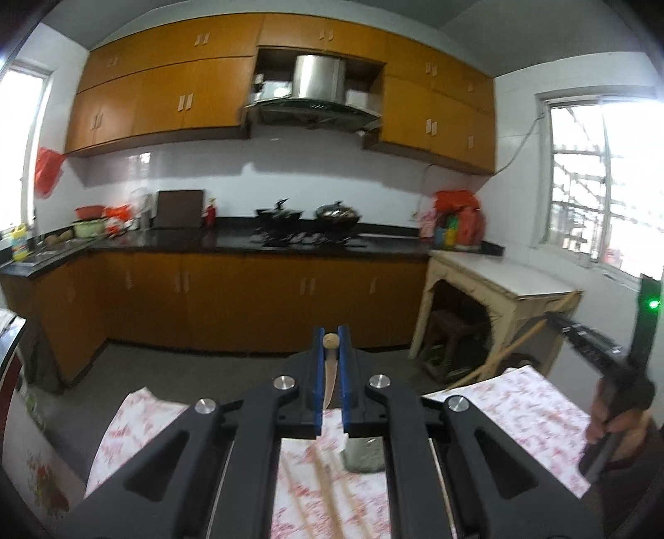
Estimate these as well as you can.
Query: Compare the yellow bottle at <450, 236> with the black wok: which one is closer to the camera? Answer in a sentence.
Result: The black wok is closer to the camera.
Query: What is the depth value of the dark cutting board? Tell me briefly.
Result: Looks like 1670 millimetres.
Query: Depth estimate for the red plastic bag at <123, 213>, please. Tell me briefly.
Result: Estimated at 1508 millimetres.
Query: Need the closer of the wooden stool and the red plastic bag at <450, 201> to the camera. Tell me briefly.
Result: The wooden stool, I think.
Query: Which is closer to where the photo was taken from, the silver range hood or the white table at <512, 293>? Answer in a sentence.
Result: The white table sits closer.
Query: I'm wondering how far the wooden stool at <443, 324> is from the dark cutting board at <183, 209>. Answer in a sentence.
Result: It comes to 1973 millimetres.
